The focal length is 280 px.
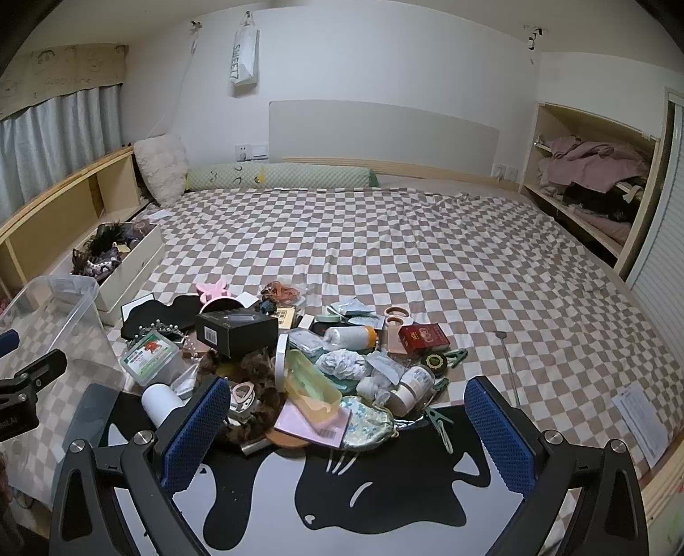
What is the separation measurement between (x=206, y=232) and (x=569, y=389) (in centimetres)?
110.0

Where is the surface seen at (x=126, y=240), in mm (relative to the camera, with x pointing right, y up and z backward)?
(-604, 118, -600)

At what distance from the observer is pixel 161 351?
0.386 meters

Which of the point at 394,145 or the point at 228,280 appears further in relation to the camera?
the point at 394,145

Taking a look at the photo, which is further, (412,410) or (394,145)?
(394,145)

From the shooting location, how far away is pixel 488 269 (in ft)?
2.380

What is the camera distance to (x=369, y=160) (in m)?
1.275

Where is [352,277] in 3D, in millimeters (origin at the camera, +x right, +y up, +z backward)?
(26, 2, -685)

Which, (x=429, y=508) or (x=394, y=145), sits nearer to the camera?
(x=429, y=508)

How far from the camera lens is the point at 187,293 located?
61.5cm

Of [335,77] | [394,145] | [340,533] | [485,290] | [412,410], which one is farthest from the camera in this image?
[394,145]

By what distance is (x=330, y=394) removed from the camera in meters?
0.352

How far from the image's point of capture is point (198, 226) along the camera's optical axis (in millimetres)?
893

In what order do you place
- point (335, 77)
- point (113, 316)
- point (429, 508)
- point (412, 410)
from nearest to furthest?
point (429, 508)
point (412, 410)
point (113, 316)
point (335, 77)

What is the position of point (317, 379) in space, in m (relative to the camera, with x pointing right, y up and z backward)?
(-0.036, -0.145, -0.375)

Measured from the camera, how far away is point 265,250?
0.772 metres

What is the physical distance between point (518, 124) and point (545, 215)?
538 mm

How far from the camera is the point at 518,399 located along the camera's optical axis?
0.381m

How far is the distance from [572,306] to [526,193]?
1006 mm

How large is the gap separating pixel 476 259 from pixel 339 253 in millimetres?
411

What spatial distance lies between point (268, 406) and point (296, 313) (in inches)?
9.30

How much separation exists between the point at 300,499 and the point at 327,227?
76.9 cm

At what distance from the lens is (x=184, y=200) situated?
1068 millimetres
